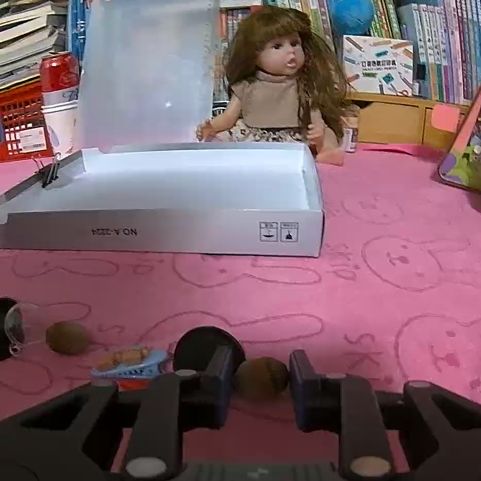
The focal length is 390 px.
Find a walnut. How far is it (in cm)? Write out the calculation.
Position in the image: (263, 378)
Edges: (262, 356), (262, 401)
Span in pixels = 401 − 356 = 45 px
Actual span ≈ 2.0 cm
Depth = focal length × actual span ÷ span in pixels = 390 × 2.0 ÷ 45 = 17.3 cm
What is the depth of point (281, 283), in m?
0.246
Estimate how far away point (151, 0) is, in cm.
50.6
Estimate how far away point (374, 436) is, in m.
0.065
